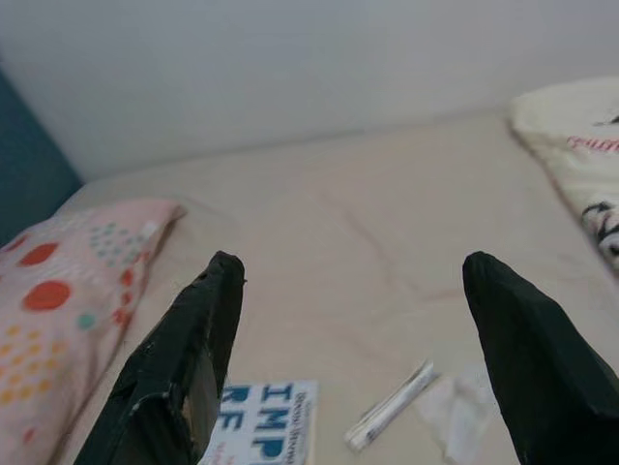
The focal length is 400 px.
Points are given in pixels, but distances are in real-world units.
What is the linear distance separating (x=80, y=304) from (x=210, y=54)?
0.63 m

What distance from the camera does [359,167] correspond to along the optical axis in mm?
888

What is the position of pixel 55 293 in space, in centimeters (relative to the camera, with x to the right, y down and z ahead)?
(-38.1, 8.8, 58.1)

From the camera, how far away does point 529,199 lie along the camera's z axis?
692 mm

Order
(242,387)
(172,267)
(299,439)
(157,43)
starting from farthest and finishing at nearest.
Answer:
(157,43), (172,267), (242,387), (299,439)

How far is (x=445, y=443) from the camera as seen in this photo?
16.86 inches

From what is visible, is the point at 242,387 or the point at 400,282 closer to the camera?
the point at 242,387

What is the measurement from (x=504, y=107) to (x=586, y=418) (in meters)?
1.02

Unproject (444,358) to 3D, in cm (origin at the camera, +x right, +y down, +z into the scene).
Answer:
(16.5, 15.9, 50.2)

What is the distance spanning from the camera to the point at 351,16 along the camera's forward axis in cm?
85.4

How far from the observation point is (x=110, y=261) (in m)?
0.67

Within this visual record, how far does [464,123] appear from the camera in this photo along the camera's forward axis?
929mm

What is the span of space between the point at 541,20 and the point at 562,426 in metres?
1.01

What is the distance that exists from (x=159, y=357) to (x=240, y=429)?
1.514ft

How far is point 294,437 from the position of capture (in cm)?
45.2

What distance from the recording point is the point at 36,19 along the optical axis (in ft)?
2.95

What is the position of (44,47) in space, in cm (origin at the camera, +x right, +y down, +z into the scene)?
(-64.0, -43.9, 93.9)

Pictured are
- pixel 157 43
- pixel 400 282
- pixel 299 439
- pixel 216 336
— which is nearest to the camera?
pixel 216 336

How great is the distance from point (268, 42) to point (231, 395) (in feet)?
2.45

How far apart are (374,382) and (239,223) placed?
17.81 inches

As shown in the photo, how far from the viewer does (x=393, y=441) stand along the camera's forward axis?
1.448 ft

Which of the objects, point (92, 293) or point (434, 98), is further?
point (434, 98)

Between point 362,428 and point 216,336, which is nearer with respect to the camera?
point 216,336
